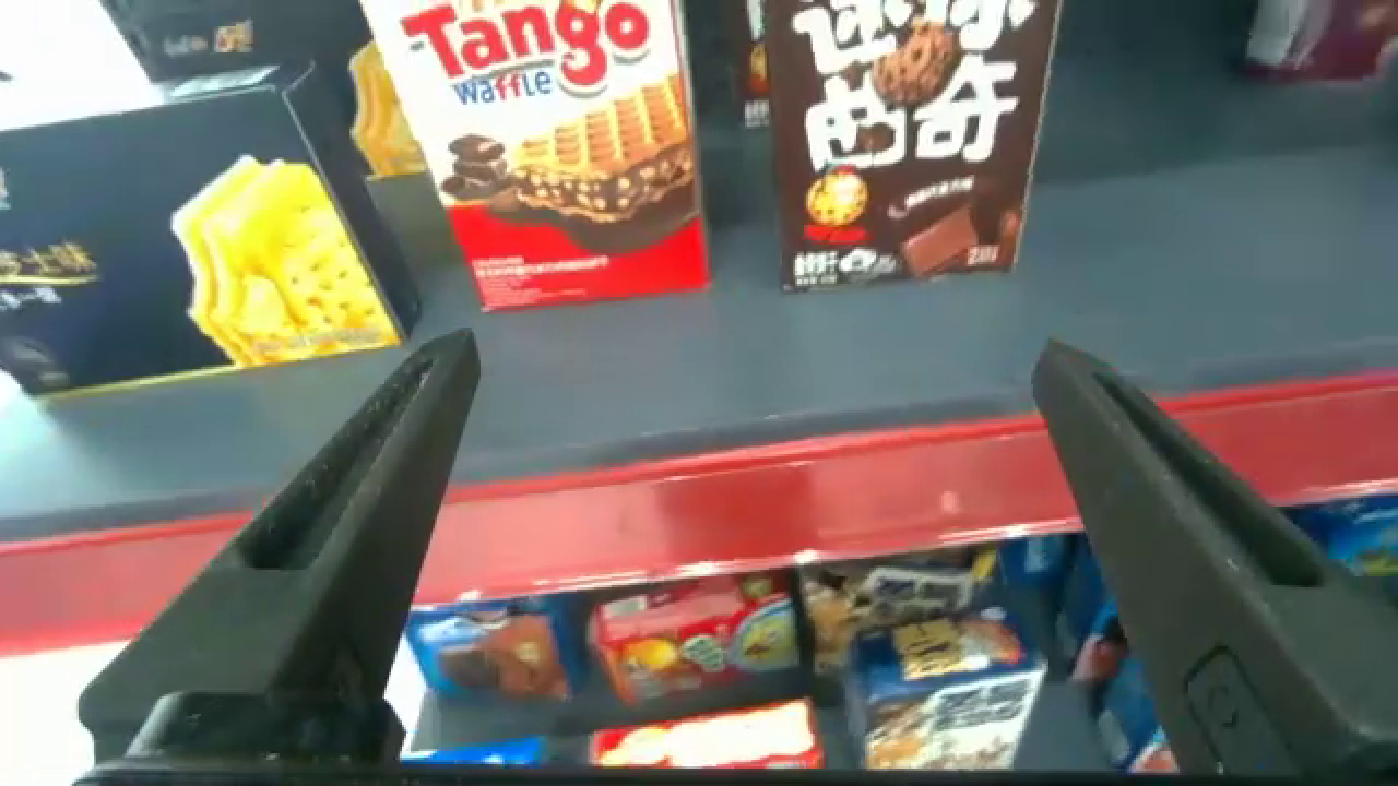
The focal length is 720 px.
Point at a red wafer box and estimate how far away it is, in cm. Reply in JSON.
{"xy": [759, 739], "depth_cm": 50.3}
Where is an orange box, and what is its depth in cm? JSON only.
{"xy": [691, 634], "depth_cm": 56.7}
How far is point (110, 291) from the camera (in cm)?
26.8
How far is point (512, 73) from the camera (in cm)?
24.0
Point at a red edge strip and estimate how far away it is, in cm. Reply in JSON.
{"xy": [877, 492], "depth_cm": 23.1}
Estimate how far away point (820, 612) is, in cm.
54.7
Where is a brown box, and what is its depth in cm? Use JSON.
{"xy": [909, 79], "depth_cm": 23.3}
